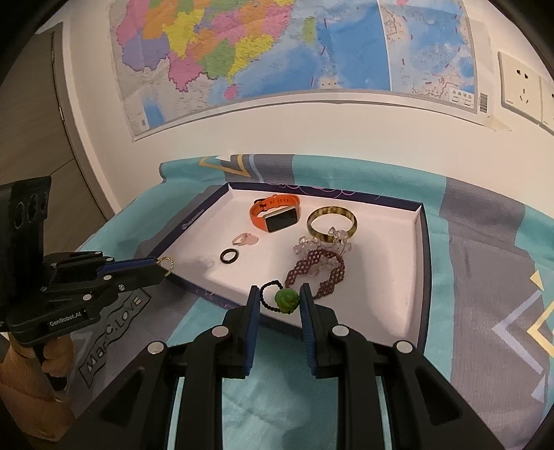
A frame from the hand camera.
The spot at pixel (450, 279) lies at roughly 16 centimeters from the camera.
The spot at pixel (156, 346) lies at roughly 7 centimeters from the camera.
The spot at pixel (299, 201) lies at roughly 29 centimeters from the camera.
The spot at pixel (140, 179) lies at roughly 72 centimeters from the camera.
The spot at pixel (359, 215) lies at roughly 26 centimeters from the camera.
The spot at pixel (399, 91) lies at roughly 20 centimeters from the camera.
